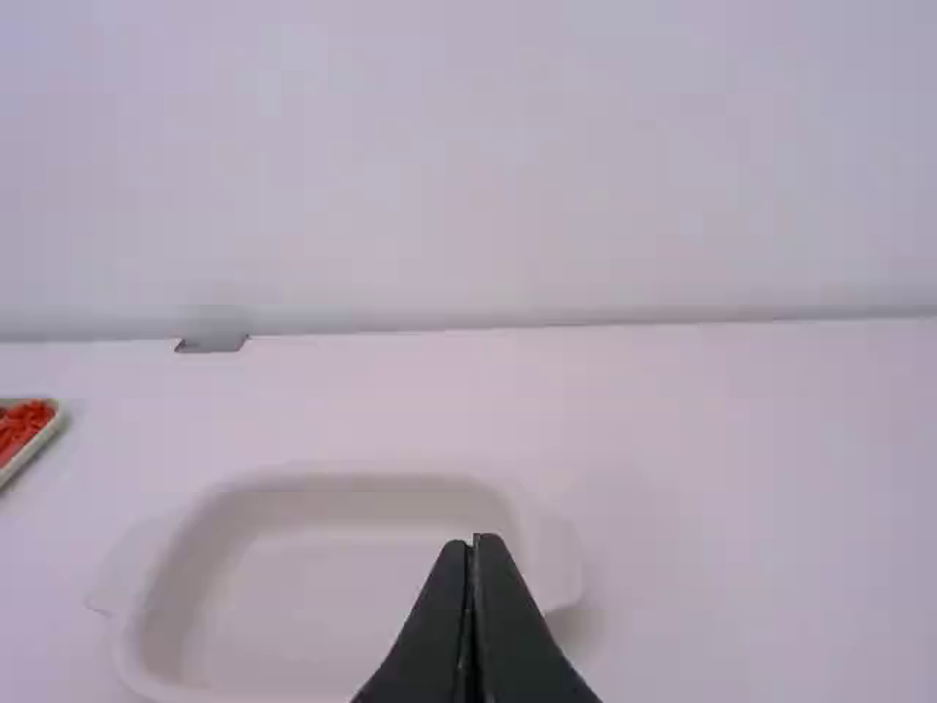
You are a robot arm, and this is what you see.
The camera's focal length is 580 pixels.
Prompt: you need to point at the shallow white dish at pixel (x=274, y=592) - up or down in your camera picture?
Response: down

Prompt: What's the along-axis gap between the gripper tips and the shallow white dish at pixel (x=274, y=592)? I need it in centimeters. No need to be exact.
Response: roughly 16 centimeters

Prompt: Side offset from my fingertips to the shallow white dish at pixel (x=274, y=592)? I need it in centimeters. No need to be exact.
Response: left by 11 centimeters

